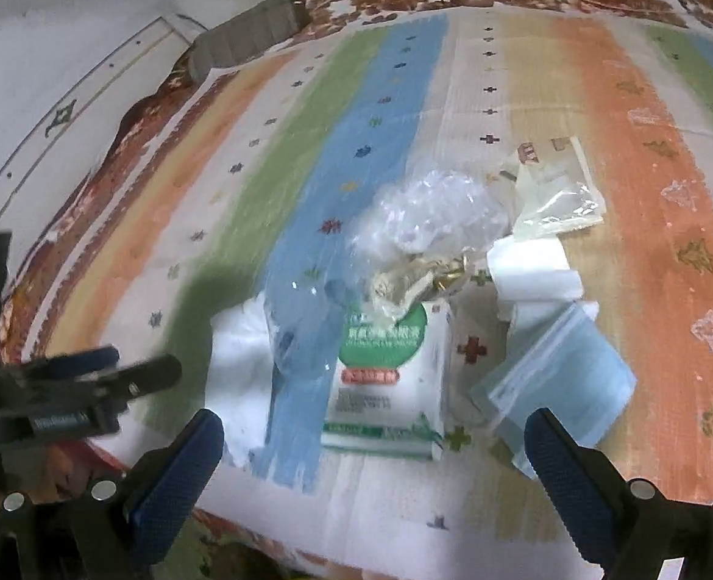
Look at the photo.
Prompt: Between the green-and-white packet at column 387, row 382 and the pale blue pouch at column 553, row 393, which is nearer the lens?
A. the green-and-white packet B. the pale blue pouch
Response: B

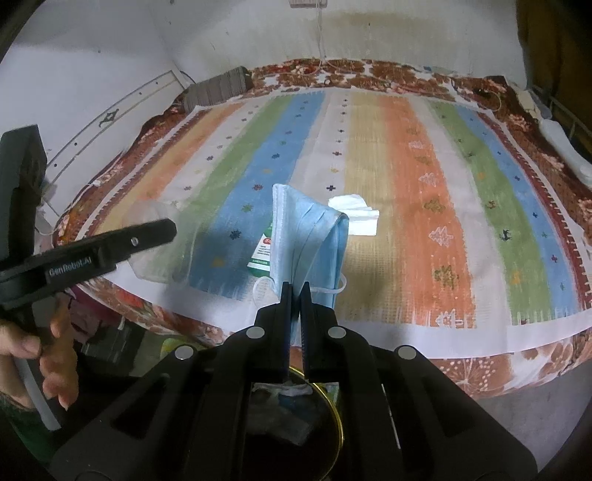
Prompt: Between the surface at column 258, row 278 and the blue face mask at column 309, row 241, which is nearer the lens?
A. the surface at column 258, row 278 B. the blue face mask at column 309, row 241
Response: B

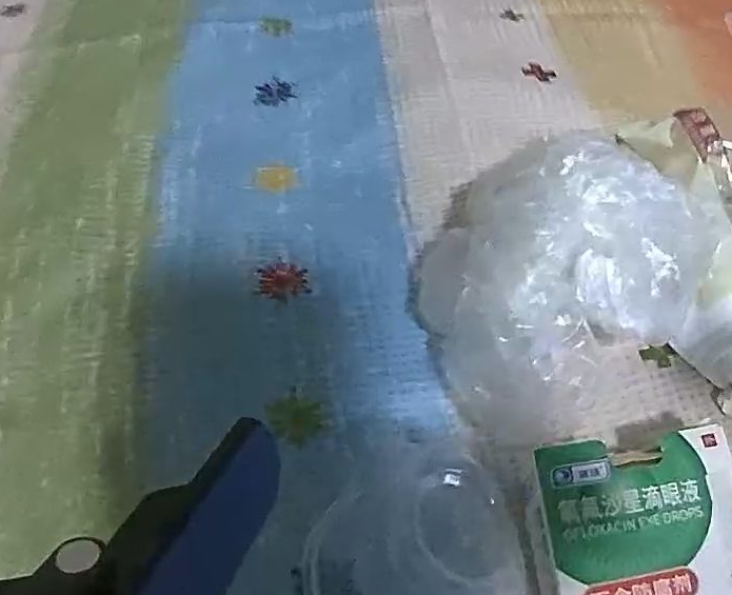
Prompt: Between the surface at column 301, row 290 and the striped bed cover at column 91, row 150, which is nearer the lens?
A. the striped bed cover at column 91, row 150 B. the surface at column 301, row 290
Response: B

